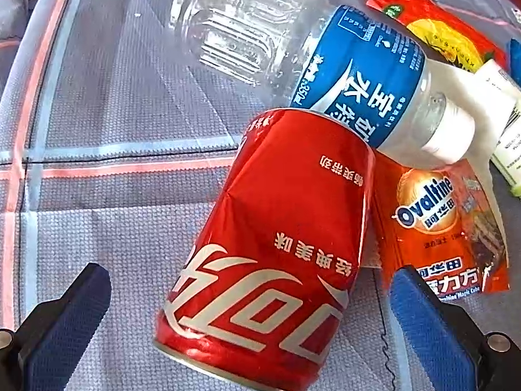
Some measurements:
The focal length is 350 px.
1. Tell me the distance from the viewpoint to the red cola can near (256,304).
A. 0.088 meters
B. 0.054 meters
A
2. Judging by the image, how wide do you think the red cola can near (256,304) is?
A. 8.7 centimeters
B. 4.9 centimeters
B
